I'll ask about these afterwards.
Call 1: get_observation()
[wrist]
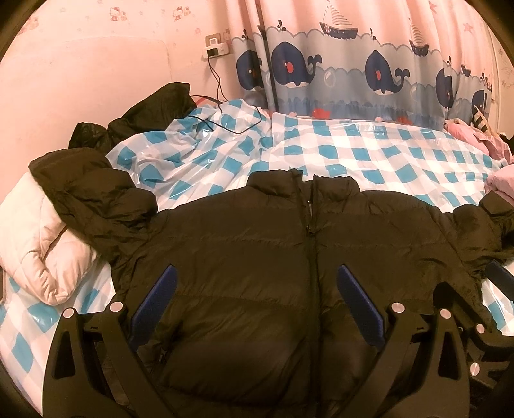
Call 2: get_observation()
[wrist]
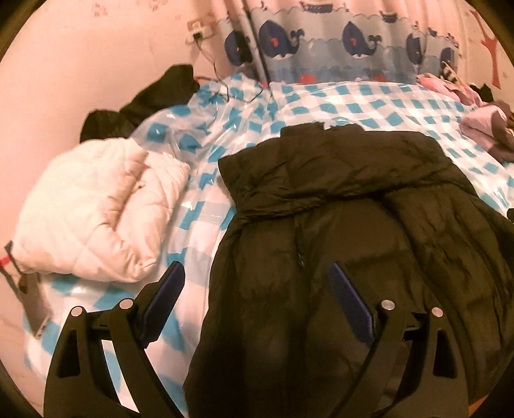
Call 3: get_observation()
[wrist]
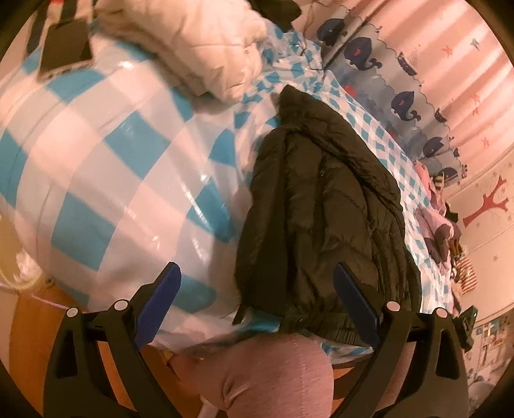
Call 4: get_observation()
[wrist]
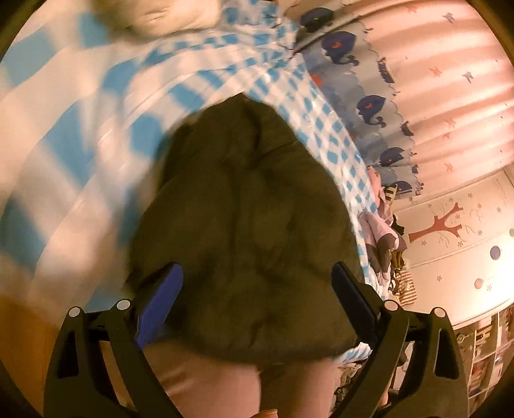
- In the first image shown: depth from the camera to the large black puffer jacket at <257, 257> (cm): 24.9
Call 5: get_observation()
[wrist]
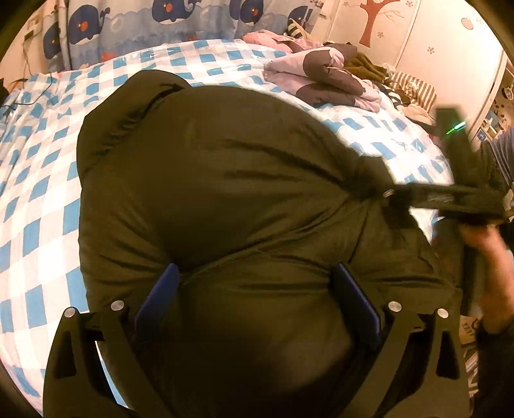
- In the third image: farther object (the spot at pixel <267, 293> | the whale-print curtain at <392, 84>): whale-print curtain at <392, 84>
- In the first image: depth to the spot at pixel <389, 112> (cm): 73.3
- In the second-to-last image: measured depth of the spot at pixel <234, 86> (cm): 37.3
